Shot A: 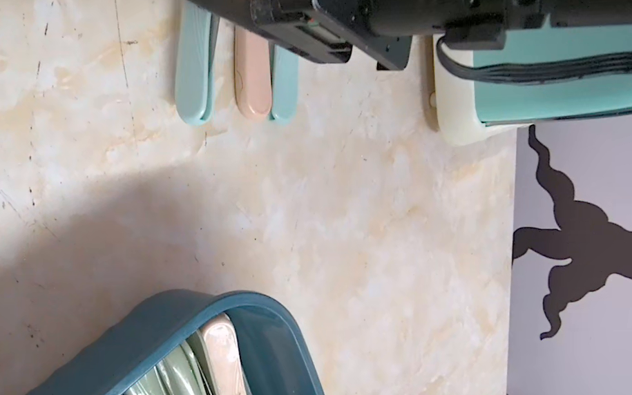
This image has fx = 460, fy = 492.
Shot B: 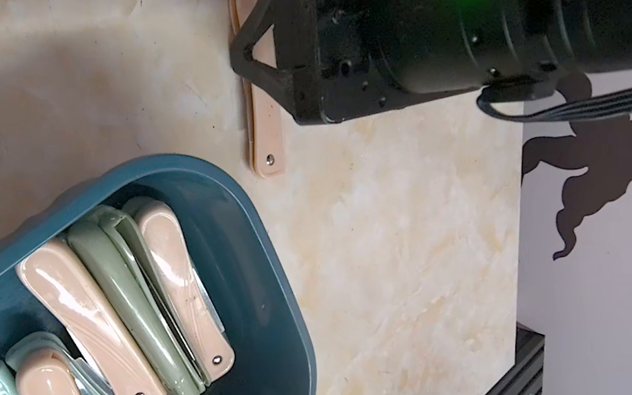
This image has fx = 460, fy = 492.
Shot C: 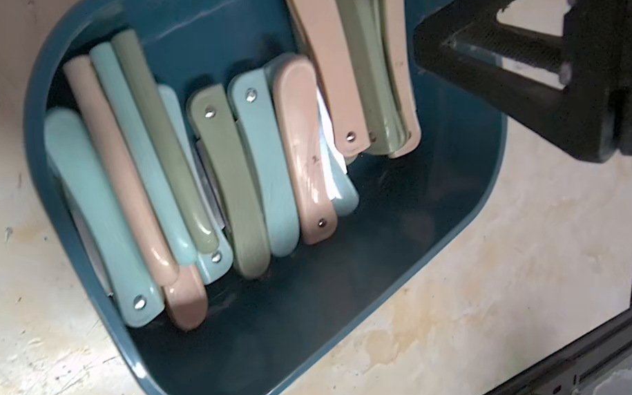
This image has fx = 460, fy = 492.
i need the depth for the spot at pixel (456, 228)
Roughly 28.1 centimeters from the viewpoint.
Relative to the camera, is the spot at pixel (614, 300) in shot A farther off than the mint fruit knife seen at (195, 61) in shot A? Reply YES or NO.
YES
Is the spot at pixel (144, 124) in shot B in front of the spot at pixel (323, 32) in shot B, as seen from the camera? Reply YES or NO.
NO
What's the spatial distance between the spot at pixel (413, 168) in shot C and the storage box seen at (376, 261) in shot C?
Best guess: 7.9 centimeters.
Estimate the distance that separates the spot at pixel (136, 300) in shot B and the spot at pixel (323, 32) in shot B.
approx 12.1 centimeters
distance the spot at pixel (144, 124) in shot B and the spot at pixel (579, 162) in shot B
Close to 56.3 centimeters.
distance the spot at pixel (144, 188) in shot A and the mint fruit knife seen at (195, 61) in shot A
Looks like 6.7 centimeters.
